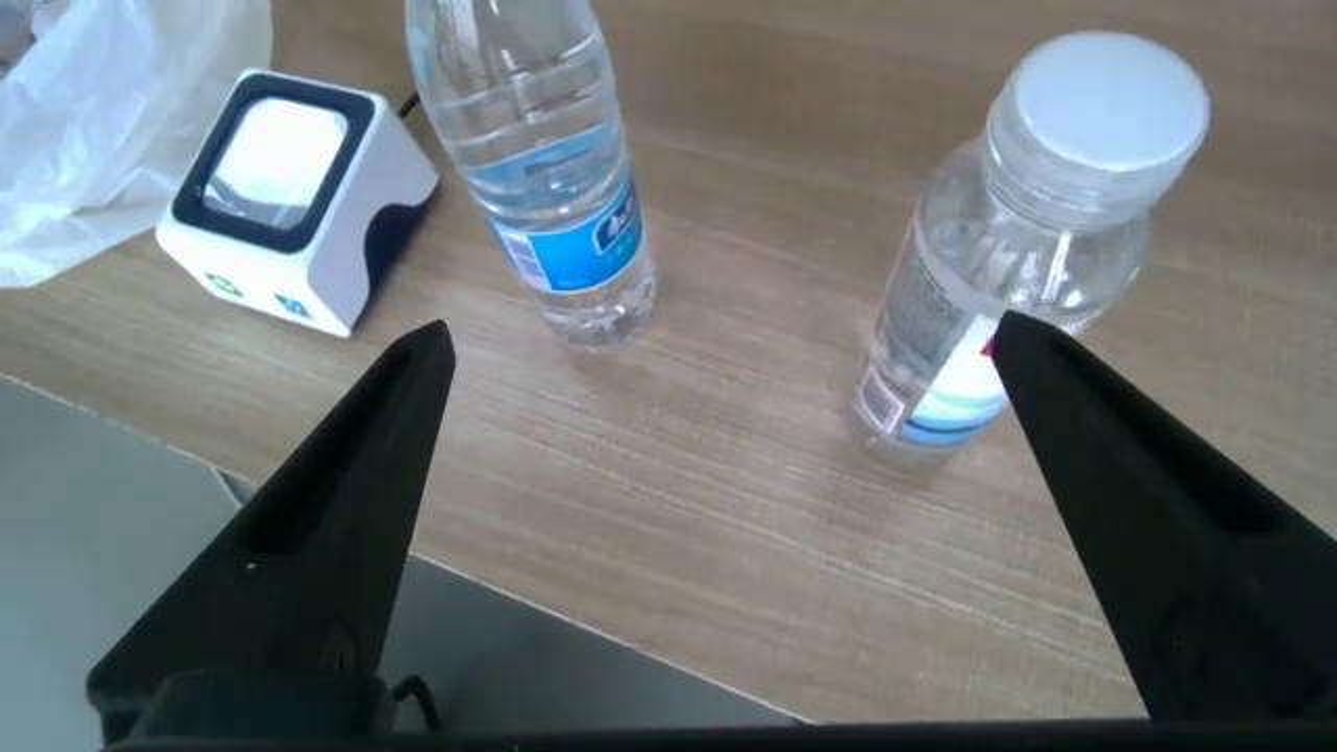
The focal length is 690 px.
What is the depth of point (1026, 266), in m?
0.161
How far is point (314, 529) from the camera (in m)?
0.086
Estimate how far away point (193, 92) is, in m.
0.396
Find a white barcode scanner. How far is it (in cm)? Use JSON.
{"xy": [289, 220], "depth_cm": 33.4}
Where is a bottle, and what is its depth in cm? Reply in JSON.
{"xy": [1028, 232], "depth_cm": 15.5}
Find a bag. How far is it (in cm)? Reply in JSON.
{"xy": [113, 92], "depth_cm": 36.3}
